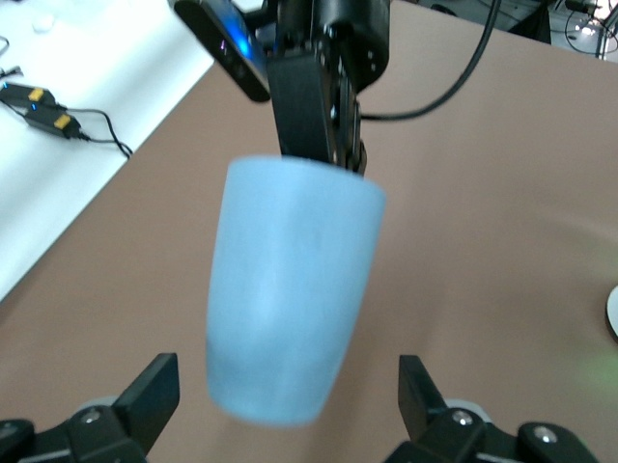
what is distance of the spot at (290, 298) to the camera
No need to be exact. 8 inches
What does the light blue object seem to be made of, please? It seems to be made of smooth plastic.
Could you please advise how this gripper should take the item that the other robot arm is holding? Grip its sides gently before the other arm releases it
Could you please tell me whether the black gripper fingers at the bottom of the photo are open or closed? Open, spread apart
